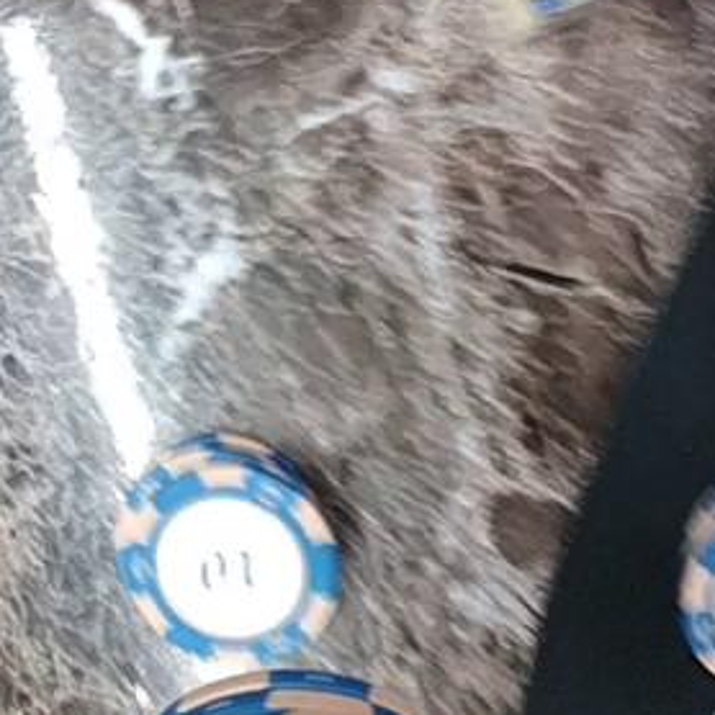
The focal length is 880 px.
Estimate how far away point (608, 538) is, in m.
0.16
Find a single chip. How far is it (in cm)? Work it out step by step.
Position in the image: (230, 564)
Endpoints: (148, 471), (314, 636)
Span in pixels = √((314 − 148)² + (636 − 471)²) = 234 px
Real span ≈ 4.4 cm
Depth = focal length × real span / span in pixels = 880 × 4.4 / 234 = 16.5 cm
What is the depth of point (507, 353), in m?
0.16
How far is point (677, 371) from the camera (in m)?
0.16
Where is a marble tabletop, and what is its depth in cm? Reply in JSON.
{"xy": [268, 183], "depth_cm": 16.5}
